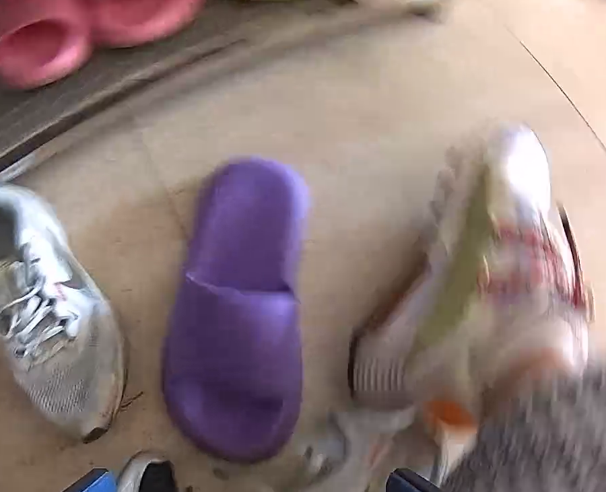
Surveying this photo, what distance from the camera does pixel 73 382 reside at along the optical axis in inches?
12.66

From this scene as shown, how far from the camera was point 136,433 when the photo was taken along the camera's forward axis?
361mm

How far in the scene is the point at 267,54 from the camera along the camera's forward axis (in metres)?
0.485

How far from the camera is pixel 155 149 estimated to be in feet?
1.473

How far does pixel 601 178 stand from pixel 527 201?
248 millimetres

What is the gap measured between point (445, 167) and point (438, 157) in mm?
12

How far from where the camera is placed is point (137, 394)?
0.371m

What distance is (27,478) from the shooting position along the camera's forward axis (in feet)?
1.112

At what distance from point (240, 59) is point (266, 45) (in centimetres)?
2.9

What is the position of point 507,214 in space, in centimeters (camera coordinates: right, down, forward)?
(12.5, -2.4, 29.5)

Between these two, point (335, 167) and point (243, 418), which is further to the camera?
point (335, 167)

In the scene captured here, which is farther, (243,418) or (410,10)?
(410,10)

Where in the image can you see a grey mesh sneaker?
[36,309]

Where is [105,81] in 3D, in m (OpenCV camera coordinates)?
(-0.174, -0.158, 0.424)

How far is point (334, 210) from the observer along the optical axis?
1.432 feet

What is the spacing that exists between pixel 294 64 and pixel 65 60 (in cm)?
22.0

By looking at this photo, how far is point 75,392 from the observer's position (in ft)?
1.056
